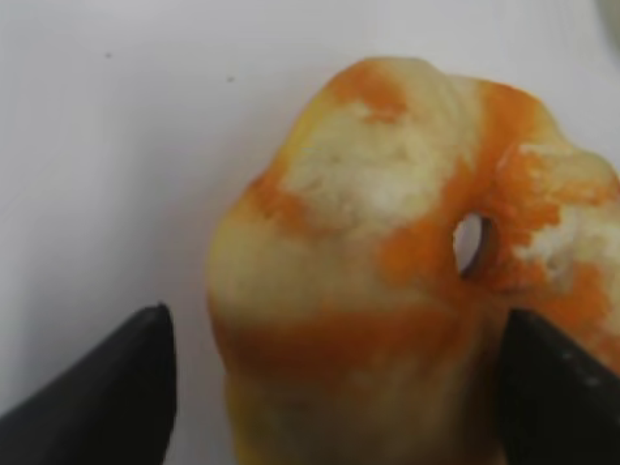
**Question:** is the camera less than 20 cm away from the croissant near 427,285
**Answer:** yes

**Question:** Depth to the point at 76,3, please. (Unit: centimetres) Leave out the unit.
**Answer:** 11.4

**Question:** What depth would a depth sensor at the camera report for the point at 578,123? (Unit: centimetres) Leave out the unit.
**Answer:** 14.1

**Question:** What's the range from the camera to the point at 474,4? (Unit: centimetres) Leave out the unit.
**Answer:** 13.0

